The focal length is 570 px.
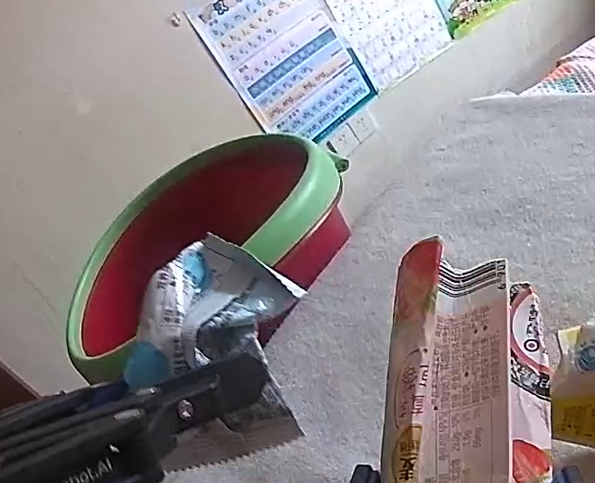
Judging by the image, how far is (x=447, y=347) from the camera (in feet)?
0.386

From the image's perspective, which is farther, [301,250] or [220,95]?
[220,95]

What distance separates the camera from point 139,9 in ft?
4.756

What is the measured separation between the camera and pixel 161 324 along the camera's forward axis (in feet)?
0.623

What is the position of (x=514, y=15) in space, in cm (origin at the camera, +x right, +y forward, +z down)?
(79.6, 204.8, -93.9)

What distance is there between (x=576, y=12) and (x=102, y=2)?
1.936 metres

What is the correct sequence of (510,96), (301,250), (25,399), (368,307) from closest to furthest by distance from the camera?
(368,307), (301,250), (510,96), (25,399)

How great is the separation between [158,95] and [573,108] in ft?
4.431

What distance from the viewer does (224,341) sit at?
0.200 metres

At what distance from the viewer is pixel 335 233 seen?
378mm

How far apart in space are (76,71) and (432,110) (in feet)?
3.951

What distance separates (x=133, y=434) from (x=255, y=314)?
8.6 centimetres

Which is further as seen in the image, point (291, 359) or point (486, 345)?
point (291, 359)

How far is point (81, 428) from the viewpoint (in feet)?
0.410

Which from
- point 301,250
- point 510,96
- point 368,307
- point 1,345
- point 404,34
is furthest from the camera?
point 404,34

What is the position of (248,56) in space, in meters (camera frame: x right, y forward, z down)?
(-0.166, 1.623, -0.542)

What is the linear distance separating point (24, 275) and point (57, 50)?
58.9cm

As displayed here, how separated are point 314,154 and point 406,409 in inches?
11.58

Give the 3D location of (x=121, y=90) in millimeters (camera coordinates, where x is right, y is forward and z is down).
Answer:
(-497, 1483, -418)

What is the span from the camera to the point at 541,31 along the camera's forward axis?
2.126m

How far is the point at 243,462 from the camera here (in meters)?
0.279

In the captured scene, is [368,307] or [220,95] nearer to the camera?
[368,307]

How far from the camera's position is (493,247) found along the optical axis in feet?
0.954
